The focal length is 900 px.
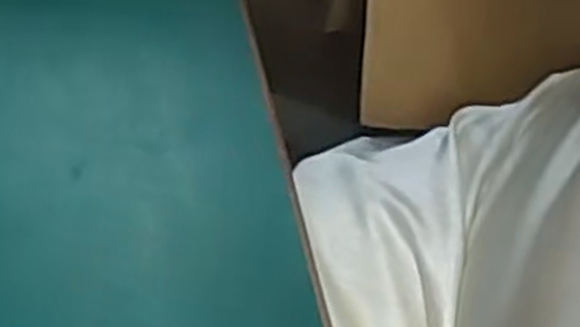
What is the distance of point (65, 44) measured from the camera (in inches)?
14.66

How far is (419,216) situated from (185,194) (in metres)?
0.179

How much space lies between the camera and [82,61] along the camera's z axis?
36.9cm

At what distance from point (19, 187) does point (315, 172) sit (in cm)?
21.9

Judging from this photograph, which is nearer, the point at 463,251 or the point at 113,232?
the point at 113,232

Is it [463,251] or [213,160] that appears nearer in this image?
[213,160]

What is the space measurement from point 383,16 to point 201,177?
235 millimetres

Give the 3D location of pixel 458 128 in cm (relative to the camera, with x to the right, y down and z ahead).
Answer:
(9.8, -2.0, 55.1)

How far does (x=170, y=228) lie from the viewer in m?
0.350

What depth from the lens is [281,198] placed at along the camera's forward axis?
355 millimetres

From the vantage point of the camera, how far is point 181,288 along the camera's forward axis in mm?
343

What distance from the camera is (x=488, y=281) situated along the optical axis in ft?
1.457

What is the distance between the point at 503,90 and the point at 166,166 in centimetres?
29.5

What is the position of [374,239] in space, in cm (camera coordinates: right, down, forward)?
(4.5, 4.1, 49.4)

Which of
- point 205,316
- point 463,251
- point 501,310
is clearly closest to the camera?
point 205,316

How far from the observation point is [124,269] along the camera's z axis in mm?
344

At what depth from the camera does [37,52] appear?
369 mm

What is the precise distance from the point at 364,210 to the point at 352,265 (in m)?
0.031

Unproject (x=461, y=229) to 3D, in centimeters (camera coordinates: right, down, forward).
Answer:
(8.8, 3.5, 48.6)

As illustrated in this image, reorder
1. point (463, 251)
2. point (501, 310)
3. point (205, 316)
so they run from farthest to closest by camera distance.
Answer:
point (463, 251), point (501, 310), point (205, 316)

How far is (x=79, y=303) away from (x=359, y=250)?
0.645 feet

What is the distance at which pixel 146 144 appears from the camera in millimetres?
356
